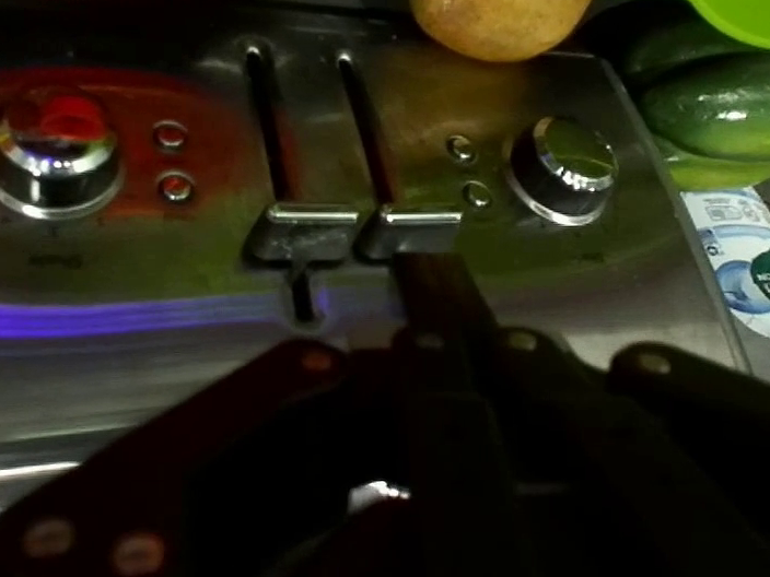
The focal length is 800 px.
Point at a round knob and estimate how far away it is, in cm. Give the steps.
Position in the image: (561, 173)
Opposite edges: (511, 145), (608, 194)
Size in the image = √((608 − 511)² + (194 − 145)²) = 109 px
Physical size ≈ 3.4 cm
Depth = focal length × physical size / size in the image = 800 × 3.4 / 109 = 25.0 cm
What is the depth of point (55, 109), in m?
0.219
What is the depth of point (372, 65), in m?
0.279
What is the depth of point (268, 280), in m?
0.220
